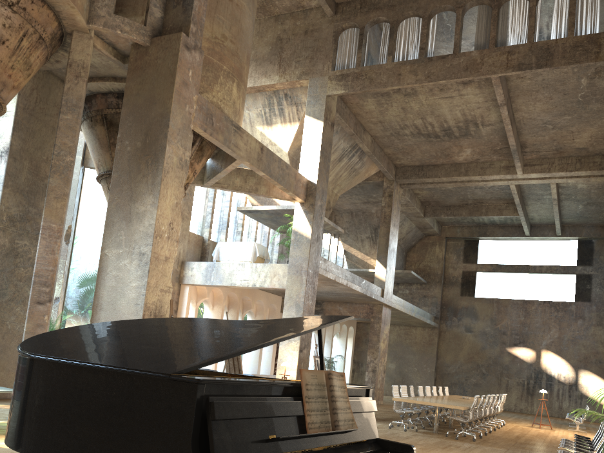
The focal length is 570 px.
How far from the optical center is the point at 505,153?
20.6 meters

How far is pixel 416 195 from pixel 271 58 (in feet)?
36.5

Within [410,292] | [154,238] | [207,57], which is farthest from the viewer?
[410,292]

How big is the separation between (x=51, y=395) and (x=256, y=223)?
1978cm

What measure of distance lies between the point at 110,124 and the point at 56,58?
5.48 feet

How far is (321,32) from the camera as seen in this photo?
17.1m

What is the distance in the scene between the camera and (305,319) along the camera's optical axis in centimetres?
267

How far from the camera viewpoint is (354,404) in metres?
2.38

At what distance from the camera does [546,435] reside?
16.0 metres

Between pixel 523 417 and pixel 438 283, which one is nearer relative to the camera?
pixel 523 417

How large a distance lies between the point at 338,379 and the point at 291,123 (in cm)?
1611

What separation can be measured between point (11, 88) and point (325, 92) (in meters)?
9.08

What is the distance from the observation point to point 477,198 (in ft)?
84.5

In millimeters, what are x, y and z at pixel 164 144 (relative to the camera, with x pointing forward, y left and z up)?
(9279, 2203, 1297)

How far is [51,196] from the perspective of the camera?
9101 millimetres

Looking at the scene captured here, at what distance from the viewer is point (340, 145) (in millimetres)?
20022

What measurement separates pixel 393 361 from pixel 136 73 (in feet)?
77.9

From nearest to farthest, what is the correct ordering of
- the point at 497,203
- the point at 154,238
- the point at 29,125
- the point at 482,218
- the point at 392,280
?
the point at 154,238 < the point at 29,125 < the point at 392,280 < the point at 497,203 < the point at 482,218

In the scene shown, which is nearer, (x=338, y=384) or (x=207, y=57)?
(x=338, y=384)

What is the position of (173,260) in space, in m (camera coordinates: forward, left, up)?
(9.32, 2.12, -0.57)

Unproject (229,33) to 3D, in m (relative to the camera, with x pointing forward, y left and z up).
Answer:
(12.74, 1.55, 4.11)

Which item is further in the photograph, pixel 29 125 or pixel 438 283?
pixel 438 283

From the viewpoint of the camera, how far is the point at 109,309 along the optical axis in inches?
352
